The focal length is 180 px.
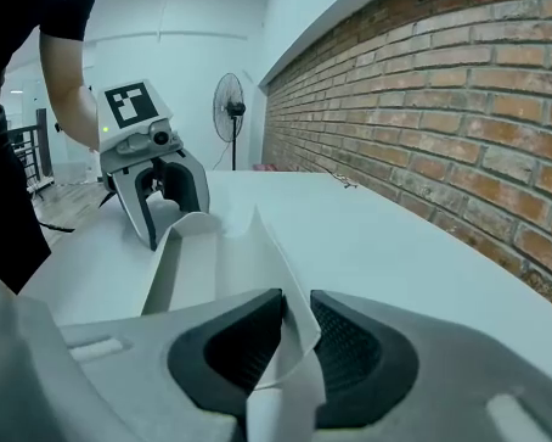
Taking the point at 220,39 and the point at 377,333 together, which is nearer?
the point at 377,333

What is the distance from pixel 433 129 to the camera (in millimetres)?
327

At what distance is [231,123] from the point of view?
214.6 cm

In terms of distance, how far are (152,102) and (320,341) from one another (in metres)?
0.275

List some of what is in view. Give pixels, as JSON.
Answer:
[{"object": "glasses case", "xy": [197, 256]}]

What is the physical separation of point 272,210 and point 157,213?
18.4cm

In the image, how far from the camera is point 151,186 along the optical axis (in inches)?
8.75

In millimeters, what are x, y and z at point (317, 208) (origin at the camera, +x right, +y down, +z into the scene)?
(77, -22, 332)

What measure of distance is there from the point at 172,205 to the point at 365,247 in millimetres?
306

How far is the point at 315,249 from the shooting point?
227mm

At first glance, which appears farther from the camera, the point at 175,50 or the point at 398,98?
the point at 175,50

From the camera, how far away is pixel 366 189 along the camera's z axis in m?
0.469

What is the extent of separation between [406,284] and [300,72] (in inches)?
58.91

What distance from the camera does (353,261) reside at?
8.24 inches

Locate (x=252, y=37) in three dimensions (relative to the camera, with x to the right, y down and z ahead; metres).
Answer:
(-0.400, -2.396, 1.751)

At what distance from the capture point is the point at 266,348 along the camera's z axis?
101 millimetres

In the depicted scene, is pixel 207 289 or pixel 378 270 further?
pixel 378 270

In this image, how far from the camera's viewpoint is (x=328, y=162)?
2.822ft
